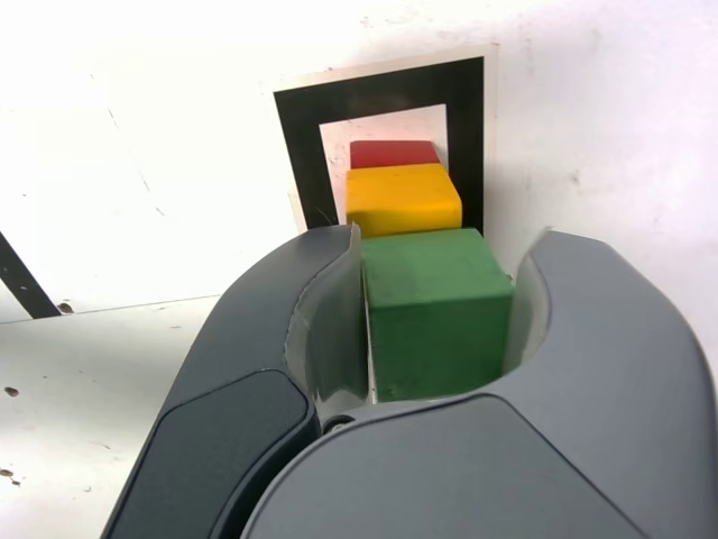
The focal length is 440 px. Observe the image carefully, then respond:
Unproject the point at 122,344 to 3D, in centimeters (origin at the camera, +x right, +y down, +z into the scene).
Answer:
(-15.6, 5.0, 29.2)

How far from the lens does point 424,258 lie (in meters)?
0.13

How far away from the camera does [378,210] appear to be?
0.492 feet

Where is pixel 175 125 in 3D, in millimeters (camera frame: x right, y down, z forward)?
(-87, -70, 211)

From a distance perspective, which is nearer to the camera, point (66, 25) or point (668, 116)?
point (66, 25)

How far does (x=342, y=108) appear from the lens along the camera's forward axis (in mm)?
207

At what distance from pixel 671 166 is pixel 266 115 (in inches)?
8.24

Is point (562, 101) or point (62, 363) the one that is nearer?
point (562, 101)

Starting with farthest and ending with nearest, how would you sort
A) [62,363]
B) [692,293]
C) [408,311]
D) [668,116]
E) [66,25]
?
1. [62,363]
2. [692,293]
3. [668,116]
4. [66,25]
5. [408,311]

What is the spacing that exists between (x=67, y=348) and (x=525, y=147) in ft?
1.02

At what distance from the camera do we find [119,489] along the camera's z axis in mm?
393

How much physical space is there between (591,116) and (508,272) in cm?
9.5

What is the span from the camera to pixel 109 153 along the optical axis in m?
0.22

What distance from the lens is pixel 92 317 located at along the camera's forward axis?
279 millimetres

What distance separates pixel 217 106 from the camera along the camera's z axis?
20.6cm

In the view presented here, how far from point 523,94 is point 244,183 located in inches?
5.67

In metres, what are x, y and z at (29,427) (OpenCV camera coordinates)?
(-0.257, 0.124, 0.341)

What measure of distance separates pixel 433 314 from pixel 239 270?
17.0 cm

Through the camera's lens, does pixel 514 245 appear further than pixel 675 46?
Yes

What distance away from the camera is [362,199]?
158mm

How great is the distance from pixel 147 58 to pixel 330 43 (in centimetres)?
8.2

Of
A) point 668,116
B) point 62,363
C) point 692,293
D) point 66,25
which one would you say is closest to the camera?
point 66,25

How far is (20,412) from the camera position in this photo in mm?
331
